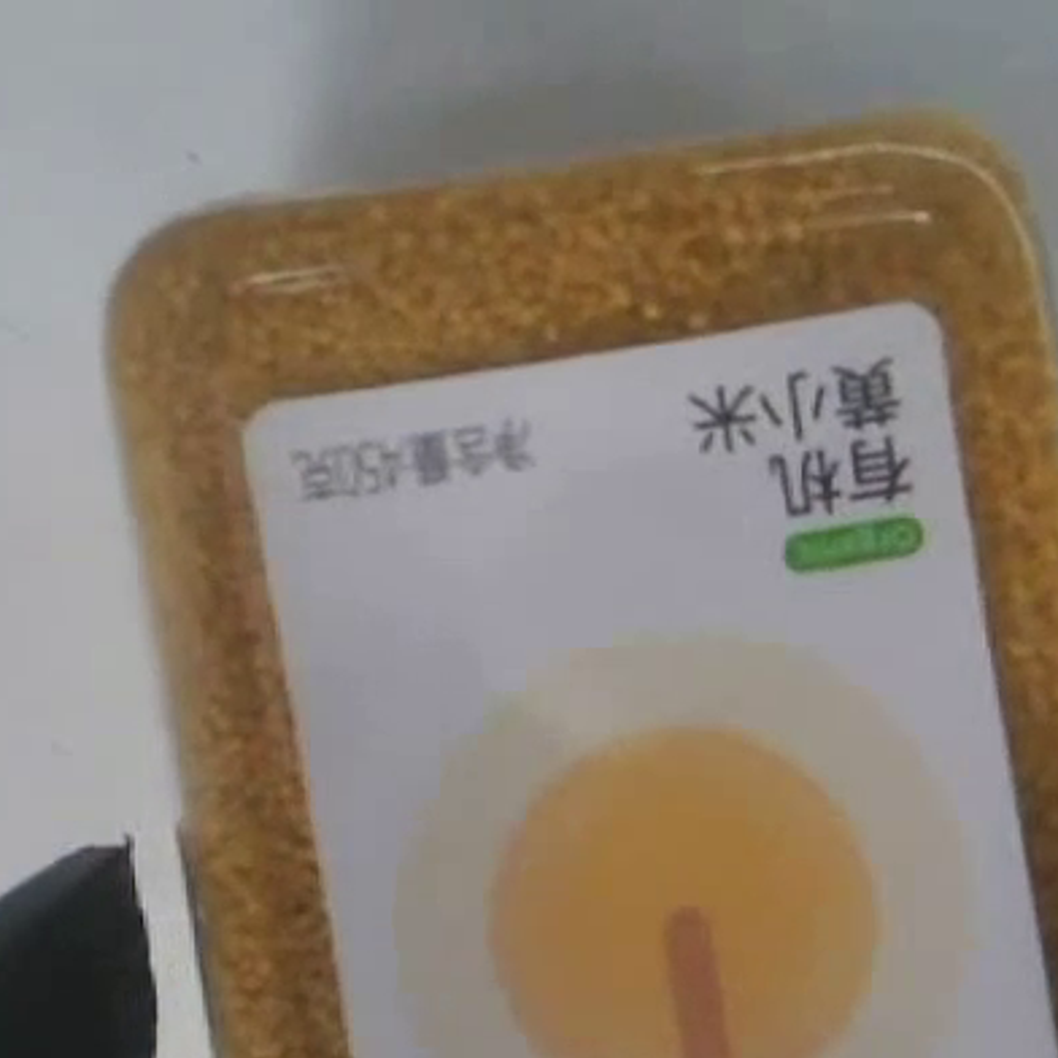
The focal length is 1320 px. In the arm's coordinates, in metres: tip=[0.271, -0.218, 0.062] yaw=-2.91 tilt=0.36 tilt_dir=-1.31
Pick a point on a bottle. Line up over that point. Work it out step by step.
Bottle: pixel (657, 649)
Where the gripper would land: (669, 941)
Offset right in the picture ≈ -0.002 m
Offset up in the picture ≈ 0.027 m
Picture right, in the arm's axes = (cos(yaw), sin(yaw)) = (cos(-2.91), sin(-2.91)) = (-0.973, -0.230)
Picture up, in the arm's axes = (-sin(yaw), cos(yaw)) = (0.230, -0.973)
Move = offset right × picture right + offset up × picture up = -0.002 × (-0.973, -0.230) + 0.027 × (0.230, -0.973) = (0.008, -0.026) m
Goal = tip + move = (0.271, -0.218) + (0.008, -0.026) = (0.279, -0.244) m
Distance to move = √(0.008² + (-0.026)²) = 0.027 m
Lined up before the move (within 0.02 m)? 0.027 ≥ 0.02, so no
